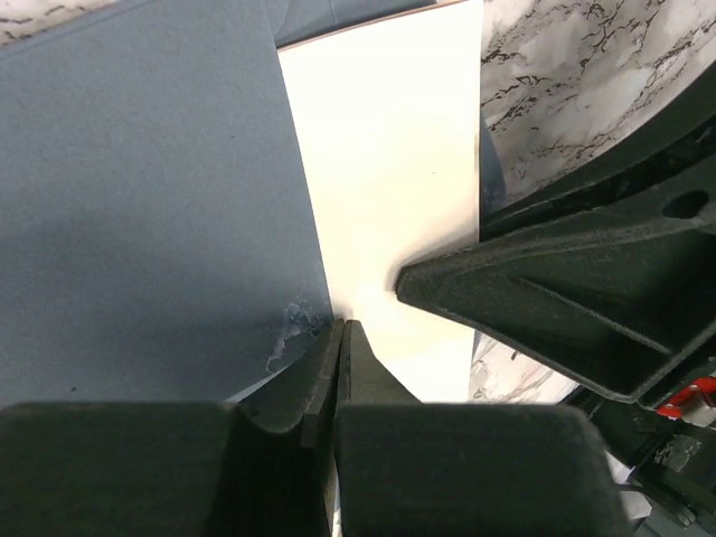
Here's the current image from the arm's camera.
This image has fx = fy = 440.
**Question:** How much distance separates the camera from pixel (73,141)?
A. 7.9 centimetres
B. 3.6 centimetres
C. 5.3 centimetres
**Answer:** A.

**Question:** How far apart, point to point, are pixel (674,509) and pixel (73,141)?
A. 49.8 centimetres
B. 138.5 centimetres
C. 83.1 centimetres
D. 231.0 centimetres
**Answer:** A.

**Question:** Estimate the real-world distance between pixel (700,236) and pixel (678,515).
A. 23.5 centimetres
B. 39.0 centimetres
C. 14.1 centimetres
**Answer:** B.

**Question:** Which is closer to where the photo was taken from, pixel (629,224) or pixel (674,509)?
A. pixel (629,224)
B. pixel (674,509)
**Answer:** A.

**Question:** pixel (700,236) vs pixel (678,515), which is further away
A. pixel (678,515)
B. pixel (700,236)
**Answer:** A.

**Question:** Please determine how far apart pixel (556,244) and pixel (629,224) are.
**Answer:** 1.8 centimetres.

**Question:** Find the distance between pixel (556,244) and the camera.
A. 24.5 centimetres
B. 12.1 centimetres
**Answer:** B.

**Question:** How far into the scene is pixel (684,364), counting from the camera?
A. 20.2 centimetres
B. 12.7 centimetres
**Answer:** B.

